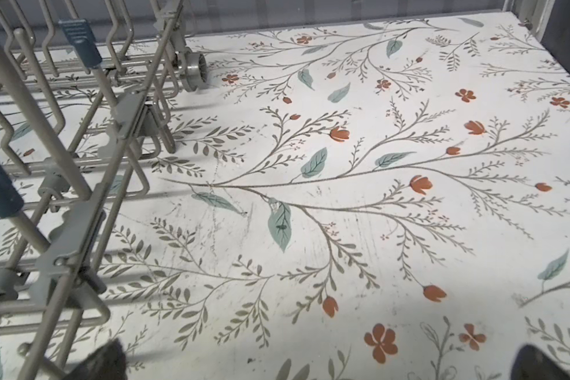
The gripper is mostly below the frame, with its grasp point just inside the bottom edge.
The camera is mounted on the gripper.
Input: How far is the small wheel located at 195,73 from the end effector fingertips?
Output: approx. 278 millimetres
